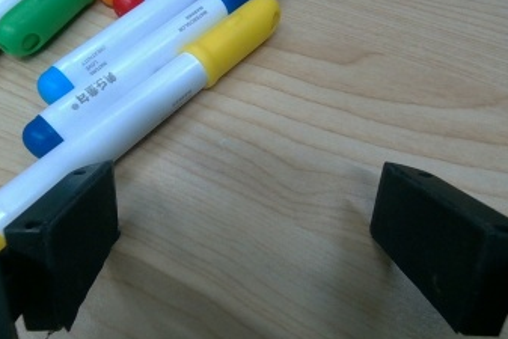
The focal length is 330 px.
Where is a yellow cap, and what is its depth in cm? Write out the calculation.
Pixel: (229, 41)
Opposite edges: (224, 19), (248, 53)
Apparent size = √((248 - 224)² + (53 - 19)²) = 42 px
True size ≈ 1.5 cm
Distance from the camera = focal length · true size / apparent size = 330 · 1.5 / 42 = 11.8 cm
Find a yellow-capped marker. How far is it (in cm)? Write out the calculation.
Pixel: (124, 121)
Opposite edges: (106, 107), (135, 144)
Apparent size = √((135 - 106)² + (144 - 107)²) = 47 px
True size ≈ 1.5 cm
Distance from the camera = focal length · true size / apparent size = 330 · 1.5 / 47 = 10.5 cm
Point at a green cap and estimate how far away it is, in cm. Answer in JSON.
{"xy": [47, 9], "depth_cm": 13.1}
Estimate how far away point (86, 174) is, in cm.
8.0
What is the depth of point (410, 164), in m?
0.11
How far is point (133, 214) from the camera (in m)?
0.10
